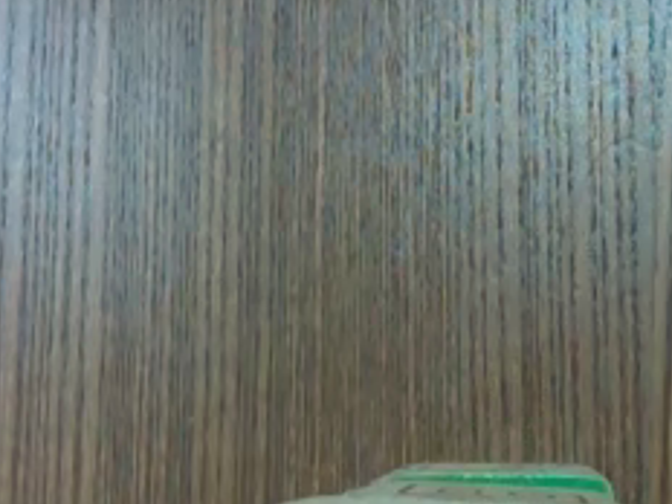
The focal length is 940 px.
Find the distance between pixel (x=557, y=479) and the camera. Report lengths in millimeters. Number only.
131
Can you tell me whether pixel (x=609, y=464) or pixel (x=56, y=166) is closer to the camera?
pixel (x=609, y=464)
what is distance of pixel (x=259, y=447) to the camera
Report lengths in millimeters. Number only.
151
